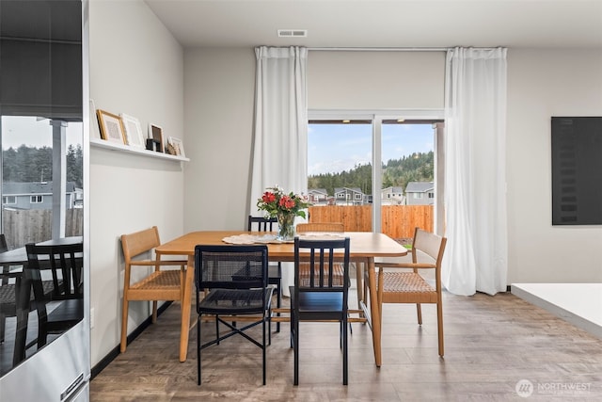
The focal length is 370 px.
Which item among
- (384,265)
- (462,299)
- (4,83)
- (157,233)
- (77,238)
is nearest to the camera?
(4,83)

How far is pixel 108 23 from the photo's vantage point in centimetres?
254

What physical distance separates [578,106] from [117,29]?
4829 mm

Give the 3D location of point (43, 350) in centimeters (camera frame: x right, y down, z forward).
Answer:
(-51, 30, 74)

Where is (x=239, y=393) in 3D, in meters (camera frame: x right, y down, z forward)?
(-0.37, 1.14, 2.19)

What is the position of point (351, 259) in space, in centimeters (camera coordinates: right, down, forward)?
(35, 40, 254)

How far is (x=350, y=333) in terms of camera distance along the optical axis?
10.1ft

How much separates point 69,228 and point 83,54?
416mm

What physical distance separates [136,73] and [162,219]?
1341mm

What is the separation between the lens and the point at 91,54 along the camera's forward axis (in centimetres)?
233

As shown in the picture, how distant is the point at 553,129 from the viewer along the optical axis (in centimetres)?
424

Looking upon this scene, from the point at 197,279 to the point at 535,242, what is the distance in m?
3.95

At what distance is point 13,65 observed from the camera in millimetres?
651

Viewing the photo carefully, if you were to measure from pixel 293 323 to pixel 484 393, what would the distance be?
3.96 ft

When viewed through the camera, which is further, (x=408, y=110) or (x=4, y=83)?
(x=408, y=110)

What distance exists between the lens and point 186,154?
4.25 meters

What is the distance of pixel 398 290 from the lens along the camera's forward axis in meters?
2.62

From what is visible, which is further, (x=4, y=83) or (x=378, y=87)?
(x=378, y=87)

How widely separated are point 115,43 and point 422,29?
285 centimetres

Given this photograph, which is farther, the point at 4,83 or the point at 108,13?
the point at 108,13

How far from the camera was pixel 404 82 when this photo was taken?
14.0 feet

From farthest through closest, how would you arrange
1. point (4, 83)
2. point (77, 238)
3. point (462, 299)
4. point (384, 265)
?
point (462, 299) > point (384, 265) > point (77, 238) > point (4, 83)

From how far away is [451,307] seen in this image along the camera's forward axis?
3742mm
